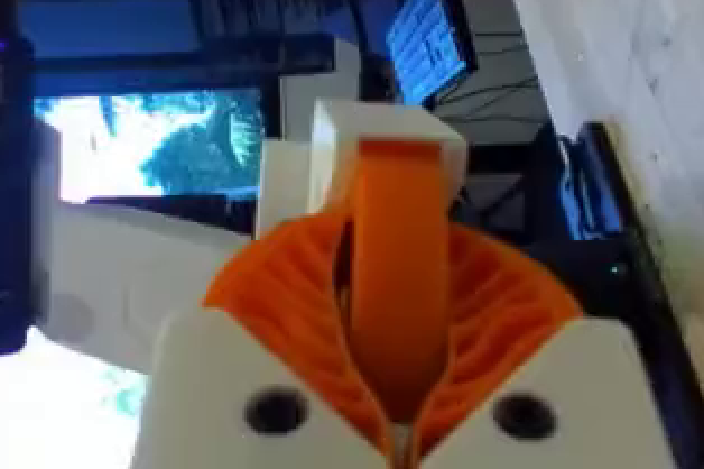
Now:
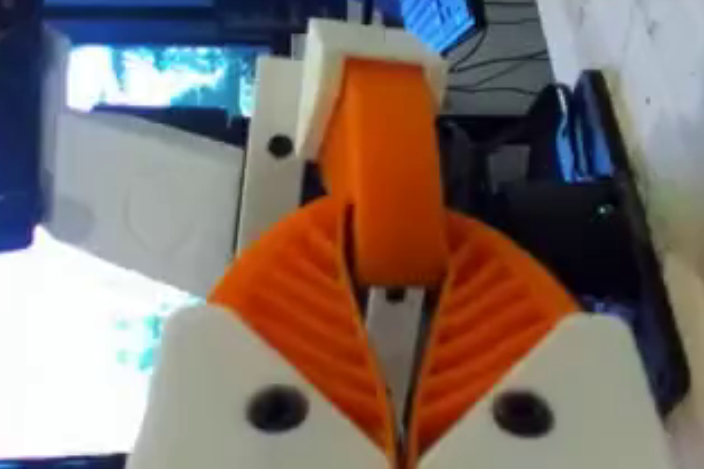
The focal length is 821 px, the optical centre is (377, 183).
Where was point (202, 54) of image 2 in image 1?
[191, 96]
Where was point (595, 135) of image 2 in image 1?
[601, 189]
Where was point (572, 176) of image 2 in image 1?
[580, 232]
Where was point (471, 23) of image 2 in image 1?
[463, 66]
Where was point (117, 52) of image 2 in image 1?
[106, 99]
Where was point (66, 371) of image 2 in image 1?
[68, 428]
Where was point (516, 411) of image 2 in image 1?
on the gripper
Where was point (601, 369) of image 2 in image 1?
on the gripper
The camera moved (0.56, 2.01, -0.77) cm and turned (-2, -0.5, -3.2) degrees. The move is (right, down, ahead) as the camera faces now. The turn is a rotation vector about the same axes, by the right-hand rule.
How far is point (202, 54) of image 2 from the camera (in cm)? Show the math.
In image 1: (191, 96)
Lens distortion: small
With the camera's turn undone = (191, 96) rotated by (2, 0.5, 3.2) degrees = (204, 57)
Disparity in y = 57 - 54 = 3 px, too small to triangulate
Estimated depth ≈ 238.8 cm
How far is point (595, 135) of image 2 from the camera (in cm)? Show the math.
In image 1: (601, 189)
Lens distortion: small
With the camera's turn undone = (601, 189) rotated by (2, 0.5, 3.2) degrees = (609, 173)
Disparity in y = 173 - 135 = 38 px
Pixels from centre = 173 - 183 = -10 px
Depth = (focal length · move down - pixels from centre · move ahead) / disparity = (821 · 2.01 - (-10) · (-0.77)) / 38 = (1650.21 - 7.7) / 38 = 1642.51 / 38 = 43.2 cm
